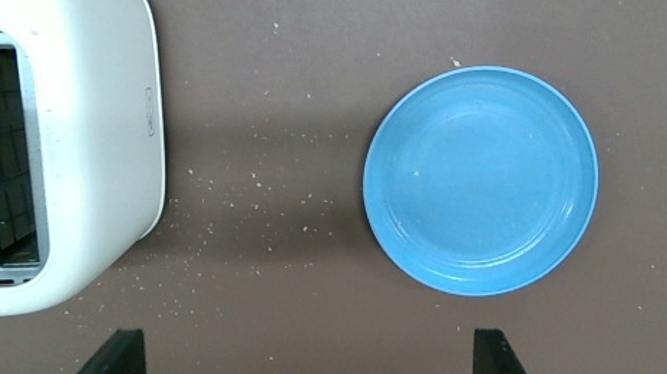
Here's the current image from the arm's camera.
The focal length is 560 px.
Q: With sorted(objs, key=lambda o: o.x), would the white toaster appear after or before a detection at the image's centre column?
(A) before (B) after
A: A
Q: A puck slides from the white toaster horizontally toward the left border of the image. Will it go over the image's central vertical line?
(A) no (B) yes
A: A
